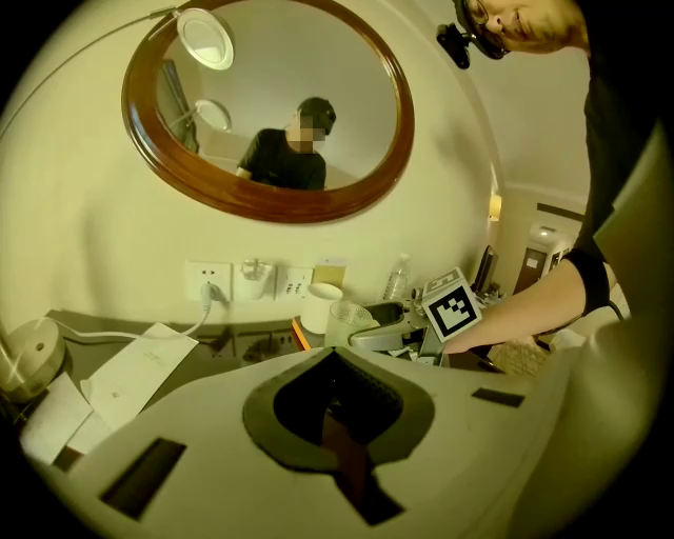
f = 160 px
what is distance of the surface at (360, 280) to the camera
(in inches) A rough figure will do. 20 in.
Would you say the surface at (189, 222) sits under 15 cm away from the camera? No.
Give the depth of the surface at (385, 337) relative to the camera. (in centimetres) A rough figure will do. 20 cm.
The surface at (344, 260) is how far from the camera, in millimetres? 450 mm.
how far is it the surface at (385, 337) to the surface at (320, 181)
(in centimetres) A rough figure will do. 33 cm.
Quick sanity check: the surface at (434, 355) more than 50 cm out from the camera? No.
